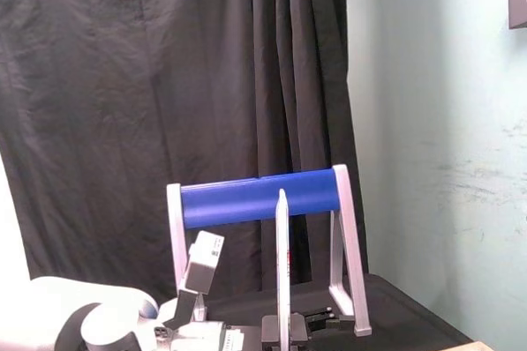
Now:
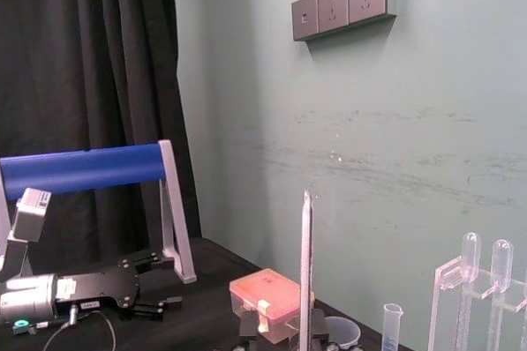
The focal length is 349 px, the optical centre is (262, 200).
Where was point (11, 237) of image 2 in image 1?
[183, 287]
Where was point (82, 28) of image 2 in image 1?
[256, 54]
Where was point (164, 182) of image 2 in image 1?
[337, 213]
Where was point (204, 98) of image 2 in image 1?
[374, 112]
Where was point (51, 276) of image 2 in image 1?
[220, 324]
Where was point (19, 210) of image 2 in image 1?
[192, 259]
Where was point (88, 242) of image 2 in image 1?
[252, 262]
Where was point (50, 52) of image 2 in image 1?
[228, 81]
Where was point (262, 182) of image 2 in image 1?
[447, 209]
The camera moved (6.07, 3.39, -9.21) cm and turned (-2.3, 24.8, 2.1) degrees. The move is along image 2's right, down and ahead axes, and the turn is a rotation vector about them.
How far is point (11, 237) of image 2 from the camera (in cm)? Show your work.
Match in image 1: (183, 287)
Lens distortion: small
Without the rotation = (183, 287) rotated by (2.3, -24.8, -2.1) degrees = (0, 297)
Disparity in y = 297 - 237 = 60 px
Pixels from centre = 297 - 200 = 97 px
Depth = (focal length * move down - pixels from centre * move ahead) / disparity = (349 * 3.39 - 97 * (-9.21)) / 60 = (1183.11 - (-893.37)) / 60 = 2076.48 / 60 = 34.6 cm
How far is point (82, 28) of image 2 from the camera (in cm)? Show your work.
Match in image 1: (256, 54)
Lens distortion: small
Without the rotation = (256, 54) rotated by (2.3, -24.8, -2.1) degrees = (85, 22)
Disparity in y = 22 - 28 = -6 px, too small to triangulate
Estimated depth ≈ 100.3 cm
